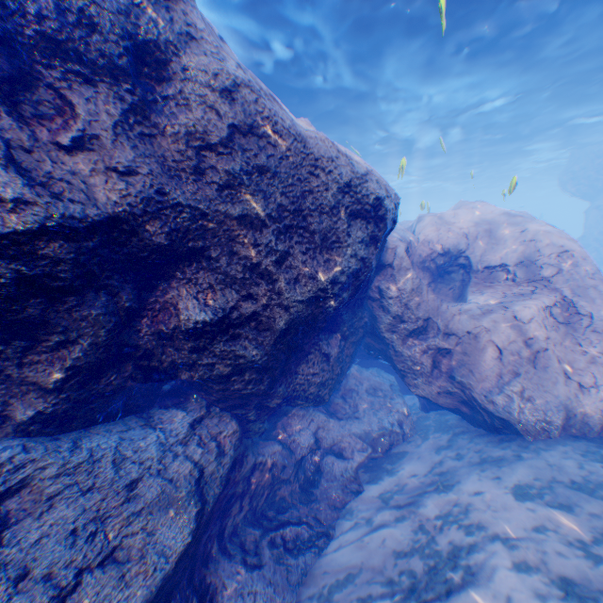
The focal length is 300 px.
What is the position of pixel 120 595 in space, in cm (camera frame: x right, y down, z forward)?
(-196, 318, 325)

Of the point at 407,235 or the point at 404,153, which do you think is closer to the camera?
the point at 407,235

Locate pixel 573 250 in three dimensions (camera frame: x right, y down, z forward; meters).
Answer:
(6.96, -1.31, 7.71)

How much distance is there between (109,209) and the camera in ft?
10.2

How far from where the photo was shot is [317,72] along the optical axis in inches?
479

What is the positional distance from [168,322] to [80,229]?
1.50 meters

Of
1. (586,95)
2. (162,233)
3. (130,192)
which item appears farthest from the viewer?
(586,95)

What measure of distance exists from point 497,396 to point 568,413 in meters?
1.35

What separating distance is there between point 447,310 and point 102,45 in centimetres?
743

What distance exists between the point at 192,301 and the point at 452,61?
48.2 ft

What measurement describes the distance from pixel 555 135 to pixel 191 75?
93.9 feet

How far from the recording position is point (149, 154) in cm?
350

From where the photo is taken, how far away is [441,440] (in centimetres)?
717

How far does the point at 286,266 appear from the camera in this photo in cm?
446

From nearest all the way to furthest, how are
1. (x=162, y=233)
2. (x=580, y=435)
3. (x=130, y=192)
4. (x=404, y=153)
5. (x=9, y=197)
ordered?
(x=9, y=197) < (x=130, y=192) < (x=162, y=233) < (x=580, y=435) < (x=404, y=153)

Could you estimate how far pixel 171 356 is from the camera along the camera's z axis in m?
4.13

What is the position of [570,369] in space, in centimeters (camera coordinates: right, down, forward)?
(573, 146, 643)

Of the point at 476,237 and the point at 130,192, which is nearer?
the point at 130,192

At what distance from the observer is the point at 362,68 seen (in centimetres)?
1212

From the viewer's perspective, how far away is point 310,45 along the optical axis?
10.6 m

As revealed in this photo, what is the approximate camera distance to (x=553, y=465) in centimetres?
509

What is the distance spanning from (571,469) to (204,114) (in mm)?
7664

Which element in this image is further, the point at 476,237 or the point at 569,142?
the point at 569,142
